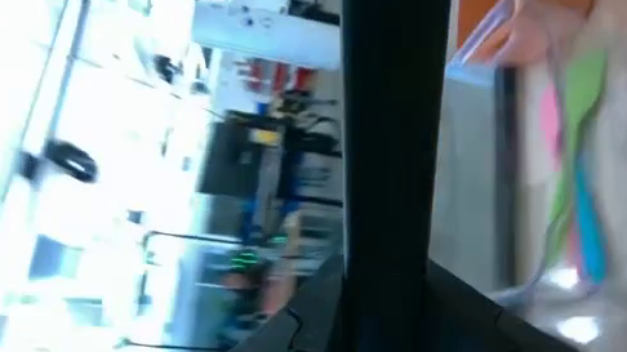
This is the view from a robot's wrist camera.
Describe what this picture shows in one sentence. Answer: A blurry, tilted view of a cluttered, brightly lit room, with a dark gripper part in front and green, blue and pink items on a pale surface at the right.
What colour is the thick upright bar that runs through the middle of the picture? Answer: Black
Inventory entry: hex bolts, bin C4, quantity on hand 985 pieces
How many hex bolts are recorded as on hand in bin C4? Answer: 985 pieces
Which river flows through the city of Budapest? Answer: The Danube
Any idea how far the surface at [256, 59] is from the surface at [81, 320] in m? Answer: 3.3
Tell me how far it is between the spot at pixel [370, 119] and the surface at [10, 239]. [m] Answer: 3.2
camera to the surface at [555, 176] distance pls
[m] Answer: 0.4
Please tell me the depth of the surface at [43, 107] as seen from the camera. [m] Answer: 2.7
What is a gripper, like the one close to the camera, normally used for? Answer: Grasping
